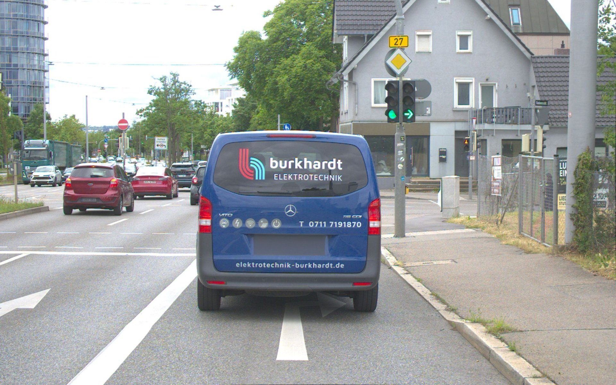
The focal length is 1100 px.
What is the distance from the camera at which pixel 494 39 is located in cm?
5802

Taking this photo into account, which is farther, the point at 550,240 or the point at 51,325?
the point at 550,240

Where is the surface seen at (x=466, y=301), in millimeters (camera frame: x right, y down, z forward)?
(1795, 1261, 12341)

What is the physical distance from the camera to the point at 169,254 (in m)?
19.0

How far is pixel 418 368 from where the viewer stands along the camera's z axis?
27.6 ft

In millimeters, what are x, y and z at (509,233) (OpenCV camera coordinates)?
(4122, 893, 22253)

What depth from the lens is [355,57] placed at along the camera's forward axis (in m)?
62.0

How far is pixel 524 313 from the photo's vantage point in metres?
11.1

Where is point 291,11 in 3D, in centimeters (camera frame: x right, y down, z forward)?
(-99, -1209, 7554)

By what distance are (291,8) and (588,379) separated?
71667 mm

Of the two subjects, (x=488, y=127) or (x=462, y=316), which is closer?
(x=462, y=316)

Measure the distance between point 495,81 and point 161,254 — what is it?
136ft

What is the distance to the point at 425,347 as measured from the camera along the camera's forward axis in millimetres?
9384

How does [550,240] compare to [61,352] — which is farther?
[550,240]

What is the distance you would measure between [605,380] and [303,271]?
354 centimetres

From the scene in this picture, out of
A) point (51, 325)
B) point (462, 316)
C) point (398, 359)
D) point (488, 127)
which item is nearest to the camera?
point (398, 359)

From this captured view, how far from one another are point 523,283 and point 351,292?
4.21m

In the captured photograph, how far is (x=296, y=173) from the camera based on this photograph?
1029cm

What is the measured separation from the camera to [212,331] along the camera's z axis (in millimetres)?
10130

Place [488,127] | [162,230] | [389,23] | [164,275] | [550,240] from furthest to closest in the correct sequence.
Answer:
[389,23]
[488,127]
[162,230]
[550,240]
[164,275]

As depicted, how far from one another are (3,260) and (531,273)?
8248mm

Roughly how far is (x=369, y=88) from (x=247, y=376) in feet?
166

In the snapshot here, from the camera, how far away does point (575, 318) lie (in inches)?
411
